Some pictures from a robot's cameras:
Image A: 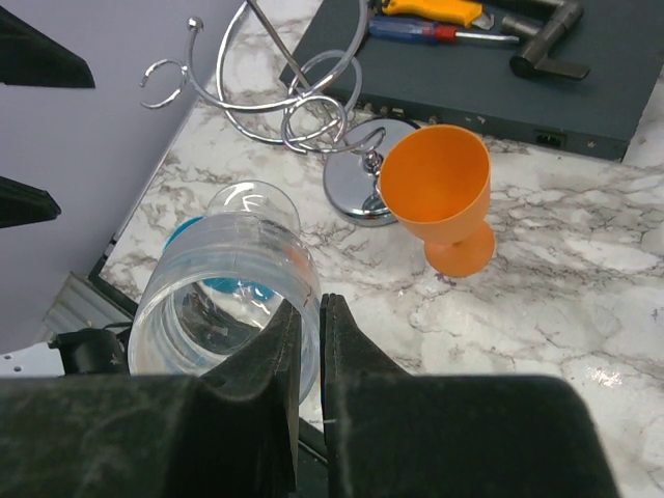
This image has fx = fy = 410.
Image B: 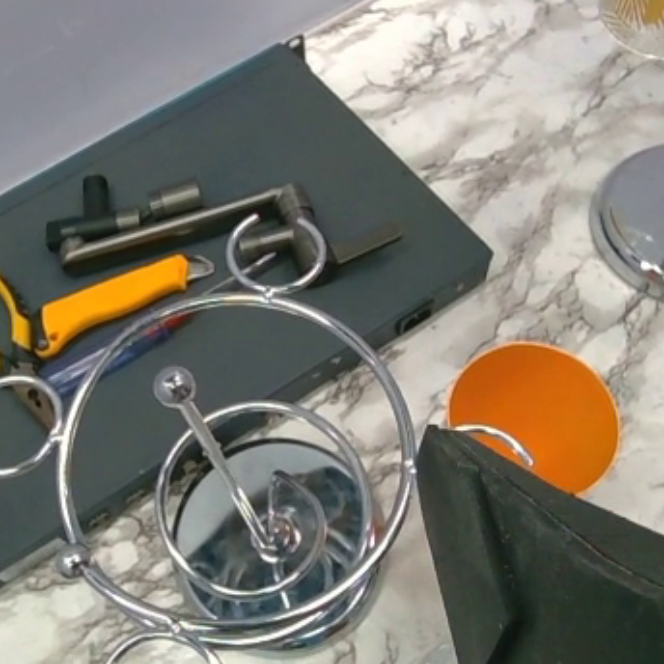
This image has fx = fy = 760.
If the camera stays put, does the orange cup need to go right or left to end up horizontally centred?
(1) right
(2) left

(2)

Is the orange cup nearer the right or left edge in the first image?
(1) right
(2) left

(1)

